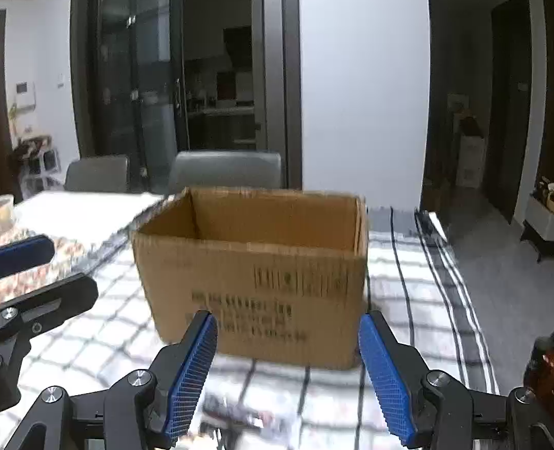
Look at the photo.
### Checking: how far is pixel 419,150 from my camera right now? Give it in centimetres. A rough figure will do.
134 centimetres

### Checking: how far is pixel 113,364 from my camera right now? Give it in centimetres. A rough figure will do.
32 centimetres

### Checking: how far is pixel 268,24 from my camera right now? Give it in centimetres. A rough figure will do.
143 centimetres

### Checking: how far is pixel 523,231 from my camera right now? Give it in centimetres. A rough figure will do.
195 centimetres

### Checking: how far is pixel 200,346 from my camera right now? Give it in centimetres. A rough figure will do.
9 centimetres

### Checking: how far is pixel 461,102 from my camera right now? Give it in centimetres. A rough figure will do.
298 centimetres

